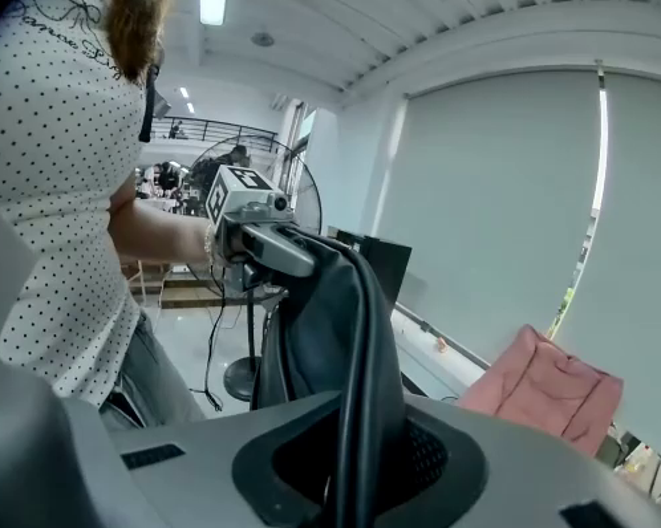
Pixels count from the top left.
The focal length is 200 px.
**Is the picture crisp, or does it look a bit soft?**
It looks a bit soft and grainy, especially in the background.

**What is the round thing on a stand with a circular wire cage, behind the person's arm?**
A standing fan

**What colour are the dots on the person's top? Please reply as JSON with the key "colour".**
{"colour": "black"}

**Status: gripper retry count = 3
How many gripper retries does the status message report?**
The status message reports 3 gripper retries.

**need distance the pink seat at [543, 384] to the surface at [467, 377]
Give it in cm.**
52.8 cm

